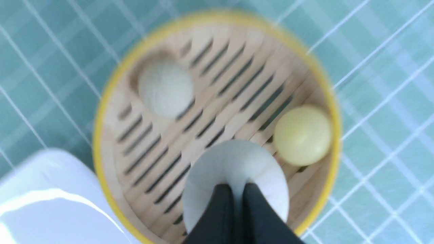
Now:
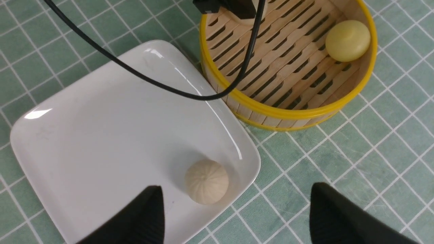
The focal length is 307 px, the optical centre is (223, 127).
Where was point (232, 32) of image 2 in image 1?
[150, 124]
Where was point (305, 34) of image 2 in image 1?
[249, 120]
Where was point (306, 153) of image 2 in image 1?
out of view
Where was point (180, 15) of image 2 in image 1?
[92, 93]
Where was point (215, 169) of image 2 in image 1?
out of view
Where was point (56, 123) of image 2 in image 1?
out of view
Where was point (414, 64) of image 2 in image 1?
[404, 140]
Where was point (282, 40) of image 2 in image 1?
[218, 131]
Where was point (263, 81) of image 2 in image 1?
hidden
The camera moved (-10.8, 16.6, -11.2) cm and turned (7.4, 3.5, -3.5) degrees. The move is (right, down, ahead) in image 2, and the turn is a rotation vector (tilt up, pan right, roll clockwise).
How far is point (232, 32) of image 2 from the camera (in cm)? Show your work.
Same point in image 1: (150, 124)
Lens distortion: small
Without the rotation = (150, 124) rotated by (-7.4, -3.5, 3.5) degrees = (128, 159)
Shift in y = 159 − 32 = 127 px
Pixels from centre = 159 − 127 = 32 px
Depth = (focal length × move down − pixels from centre × move ahead) / shift = (307 × 16.6 − 32 × (-11.2)) / 127 = (5096.2 − (-358.4)) / 127 = 5454.6 / 127 = 42.9 cm
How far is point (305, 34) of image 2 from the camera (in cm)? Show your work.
Same point in image 1: (249, 120)
Lens distortion: small
Without the rotation = (249, 120) rotated by (-7.4, -3.5, 3.5) degrees = (229, 161)
Shift in y = 161 − 34 = 127 px
Pixels from centre = 161 − 127 = 34 px
Depth = (focal length × move down − pixels from centre × move ahead) / shift = (307 × 16.6 − 34 × (-11.2)) / 127 = (5096.2 − (-380.8)) / 127 = 5477 / 127 = 43.1 cm
